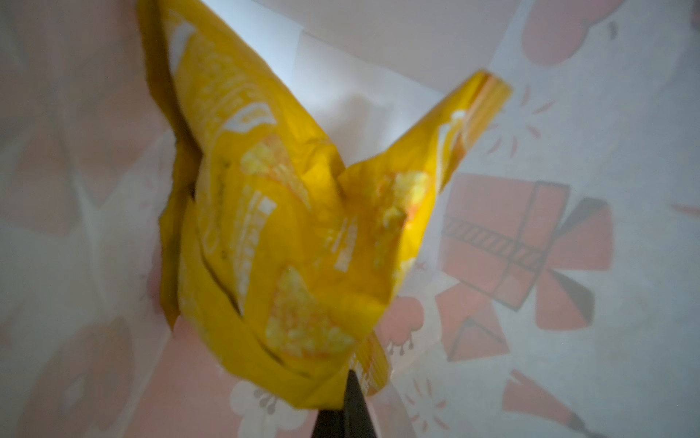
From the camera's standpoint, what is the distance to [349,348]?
73 mm

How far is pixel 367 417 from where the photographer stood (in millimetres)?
63

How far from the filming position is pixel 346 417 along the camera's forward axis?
64 mm
